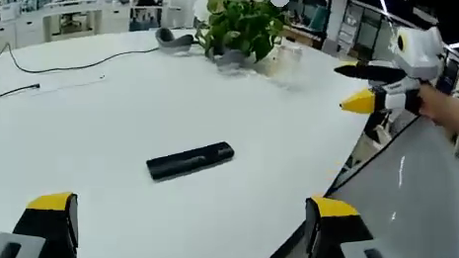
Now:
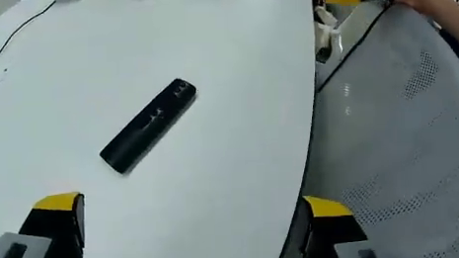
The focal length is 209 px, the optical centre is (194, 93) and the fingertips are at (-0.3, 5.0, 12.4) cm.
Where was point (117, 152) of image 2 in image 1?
[158, 167]
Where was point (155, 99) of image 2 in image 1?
[202, 148]
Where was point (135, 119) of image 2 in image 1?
[182, 152]
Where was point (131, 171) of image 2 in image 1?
[163, 181]
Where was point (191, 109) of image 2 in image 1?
[225, 164]
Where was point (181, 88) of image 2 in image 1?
[223, 148]
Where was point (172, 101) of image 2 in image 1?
[213, 154]
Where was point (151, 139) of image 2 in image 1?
[187, 169]
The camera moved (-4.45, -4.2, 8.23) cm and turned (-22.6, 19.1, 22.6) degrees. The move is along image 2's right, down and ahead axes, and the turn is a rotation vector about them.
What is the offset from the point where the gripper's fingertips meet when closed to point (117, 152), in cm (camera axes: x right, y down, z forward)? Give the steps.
In image 1: (158, 167)
Lens distortion: small
Without the rotation = (158, 167) rotated by (22.6, -19.1, -22.6) degrees = (103, 108)
Disparity in y = 108 − 152 = -44 px
Pixels from centre = 108 − 93 = 15 px
Depth = (focal length × move down − pixels from centre × move ahead) ÷ disparity = (209 × (-4.2) − 15 × 8.23) ÷ (-44) = (-877.8 − 123.45) ÷ (-44) = -1001.25 ÷ (-44) = 22.8 cm
Right of the camera ≈ -9.0 cm
Down from the camera ≈ 6.9 cm
From the fingertips = (right, down, depth) − fingertips = (-9.0, 6.9, 22.8) − (-0.3, 5.0, 12.4) = (-8.7, 1.9, 10.4) cm
Between the fingers? no
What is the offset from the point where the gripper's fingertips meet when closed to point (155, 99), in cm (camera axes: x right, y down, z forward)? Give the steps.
In image 1: (202, 148)
Lens distortion: too large to triangulate
Estimated depth ≈ 27.3 cm
Right of the camera = (x − centre x) × depth ÷ focal length = (155 − 194) × 27.3 ÷ 209 = -5.1 cm
Down from the camera = (y − centre y) × depth ÷ focal length = (99 − 93) × 27.3 ÷ 209 = 0.8 cm
From the fingertips = (right, down, depth) − fingertips = (-5.1, 0.8, 27.3) − (-0.3, 5.0, 12.4) = (-4.8, -4.2, 14.9) cm
Between the fingers? no
